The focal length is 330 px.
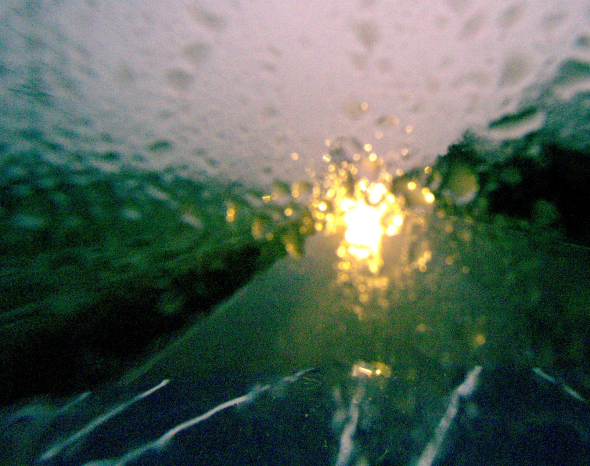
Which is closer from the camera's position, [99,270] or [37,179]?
[99,270]

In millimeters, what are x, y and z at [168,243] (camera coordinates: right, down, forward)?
(-7777, 513, 24527)

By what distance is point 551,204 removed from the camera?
15032 millimetres

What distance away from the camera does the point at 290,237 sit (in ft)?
47.7

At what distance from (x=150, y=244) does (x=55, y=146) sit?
41.7 feet

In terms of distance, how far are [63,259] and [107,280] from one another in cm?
734

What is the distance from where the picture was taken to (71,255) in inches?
829

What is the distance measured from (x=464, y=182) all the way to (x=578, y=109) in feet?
59.3

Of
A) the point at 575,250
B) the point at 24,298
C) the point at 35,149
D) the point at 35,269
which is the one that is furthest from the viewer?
the point at 35,149

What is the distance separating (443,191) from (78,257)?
34.6 m

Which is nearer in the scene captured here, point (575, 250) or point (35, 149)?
point (575, 250)

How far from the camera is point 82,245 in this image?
86.6 ft

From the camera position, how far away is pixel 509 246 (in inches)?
350

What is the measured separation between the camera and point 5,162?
2630cm

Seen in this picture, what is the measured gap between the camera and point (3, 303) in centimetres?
1191

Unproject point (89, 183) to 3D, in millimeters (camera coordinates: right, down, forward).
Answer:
(-15162, -4104, 29739)

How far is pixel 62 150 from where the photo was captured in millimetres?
29511

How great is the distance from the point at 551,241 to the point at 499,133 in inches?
1015

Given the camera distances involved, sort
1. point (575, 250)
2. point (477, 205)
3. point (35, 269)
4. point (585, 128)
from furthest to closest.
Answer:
point (477, 205)
point (35, 269)
point (585, 128)
point (575, 250)

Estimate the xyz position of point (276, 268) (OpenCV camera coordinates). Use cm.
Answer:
(-30, 84, 854)

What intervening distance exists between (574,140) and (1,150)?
36500mm

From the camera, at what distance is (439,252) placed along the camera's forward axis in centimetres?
878

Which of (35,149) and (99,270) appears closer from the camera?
(99,270)
